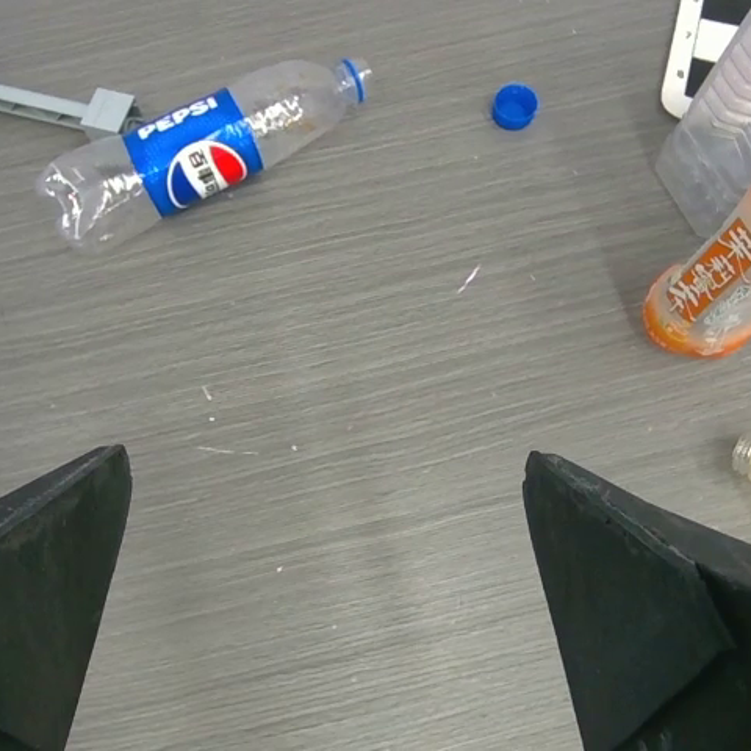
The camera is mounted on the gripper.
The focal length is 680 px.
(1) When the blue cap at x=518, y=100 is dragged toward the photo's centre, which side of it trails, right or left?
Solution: right
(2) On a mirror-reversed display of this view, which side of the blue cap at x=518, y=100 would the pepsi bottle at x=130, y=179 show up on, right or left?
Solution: right
